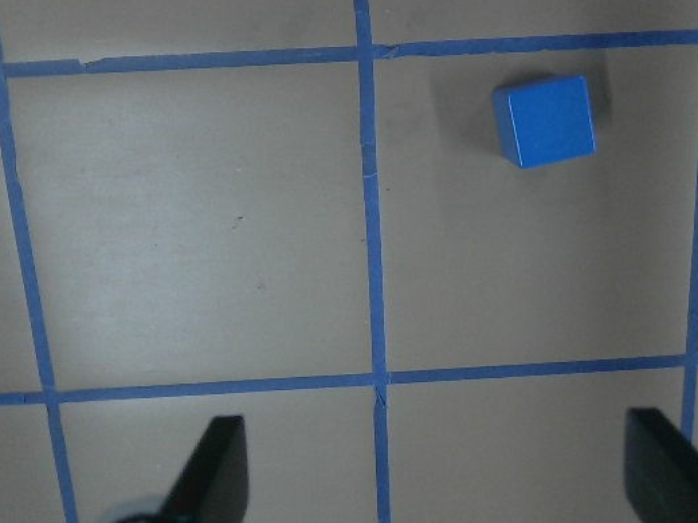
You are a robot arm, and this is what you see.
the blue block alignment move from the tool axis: 0.09 m to the right; 0.09 m up.
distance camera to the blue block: 0.38 m.
